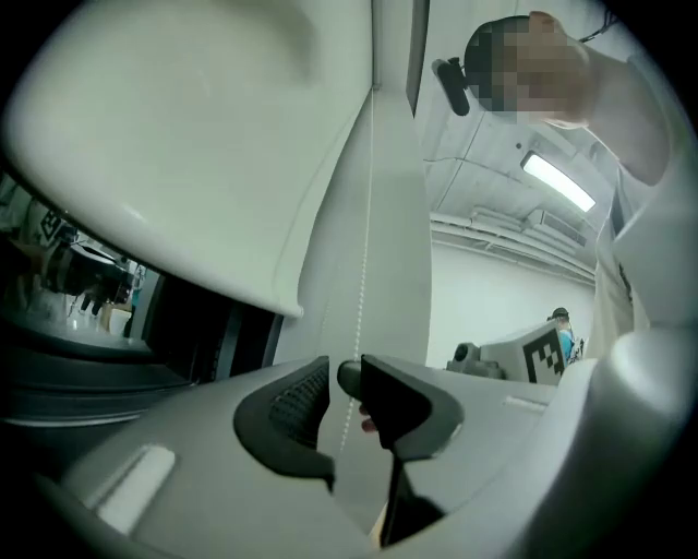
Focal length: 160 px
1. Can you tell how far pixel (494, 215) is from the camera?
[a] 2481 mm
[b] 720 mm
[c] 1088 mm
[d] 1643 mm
d
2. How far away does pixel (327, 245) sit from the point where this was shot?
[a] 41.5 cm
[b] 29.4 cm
b
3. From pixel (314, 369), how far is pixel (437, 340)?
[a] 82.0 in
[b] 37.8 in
a
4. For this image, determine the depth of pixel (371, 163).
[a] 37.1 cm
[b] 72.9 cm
a
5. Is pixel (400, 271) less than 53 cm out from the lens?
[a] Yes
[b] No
a
